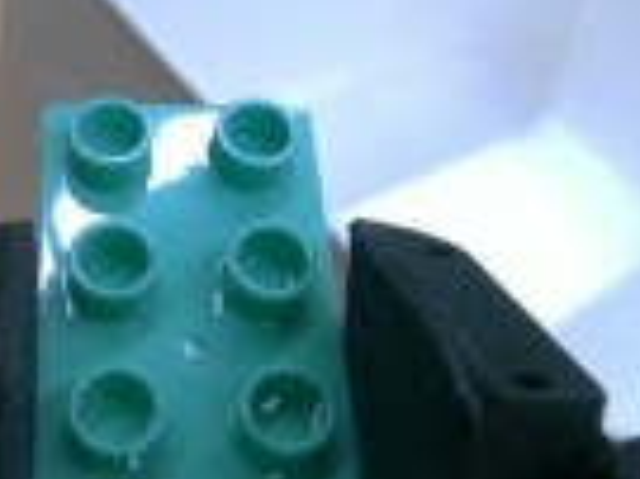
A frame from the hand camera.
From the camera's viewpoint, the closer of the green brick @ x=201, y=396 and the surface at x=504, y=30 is the green brick @ x=201, y=396.
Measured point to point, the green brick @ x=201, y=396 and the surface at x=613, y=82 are 33.6 centimetres apart.
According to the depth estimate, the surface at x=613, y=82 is 41.2 centimetres from the camera.
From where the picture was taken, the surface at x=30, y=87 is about 21.6 centimetres away.
